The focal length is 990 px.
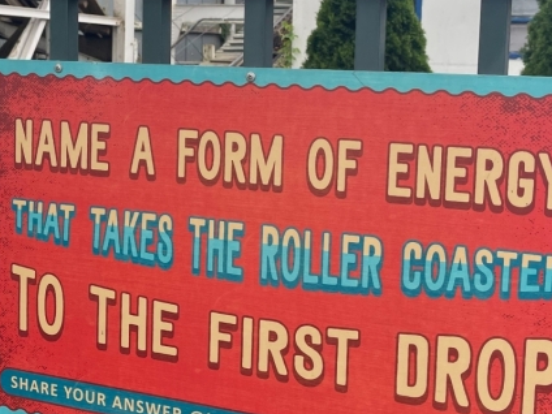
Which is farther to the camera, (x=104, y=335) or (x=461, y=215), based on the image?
(x=104, y=335)

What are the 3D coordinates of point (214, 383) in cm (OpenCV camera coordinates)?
(-8, 22, 126)

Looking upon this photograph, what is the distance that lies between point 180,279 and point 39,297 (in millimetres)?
228

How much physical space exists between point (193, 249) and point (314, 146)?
0.21 m

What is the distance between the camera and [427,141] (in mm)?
1113

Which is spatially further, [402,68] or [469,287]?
[402,68]

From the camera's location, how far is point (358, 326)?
117 centimetres

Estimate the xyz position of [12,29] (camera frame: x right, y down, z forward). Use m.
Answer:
(-2.66, -1.79, 9.76)

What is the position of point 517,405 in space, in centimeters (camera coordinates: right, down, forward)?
(26, 21, 111)

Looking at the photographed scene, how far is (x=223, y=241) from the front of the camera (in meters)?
1.23

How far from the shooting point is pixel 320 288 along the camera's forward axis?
46.6 inches

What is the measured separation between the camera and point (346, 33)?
16.9 ft

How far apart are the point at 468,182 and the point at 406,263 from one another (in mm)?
115

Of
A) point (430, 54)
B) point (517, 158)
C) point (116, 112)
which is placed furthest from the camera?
point (430, 54)

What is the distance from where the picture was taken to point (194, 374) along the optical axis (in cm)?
127

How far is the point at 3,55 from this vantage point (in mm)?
9853

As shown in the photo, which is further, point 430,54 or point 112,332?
point 430,54

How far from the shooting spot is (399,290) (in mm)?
1145

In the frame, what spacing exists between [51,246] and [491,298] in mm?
591

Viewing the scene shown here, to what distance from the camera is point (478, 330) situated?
3.67 ft

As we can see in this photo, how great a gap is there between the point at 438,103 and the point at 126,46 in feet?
28.6

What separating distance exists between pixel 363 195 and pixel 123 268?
1.15 ft

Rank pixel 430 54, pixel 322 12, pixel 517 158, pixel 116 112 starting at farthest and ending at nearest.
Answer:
pixel 430 54
pixel 322 12
pixel 116 112
pixel 517 158
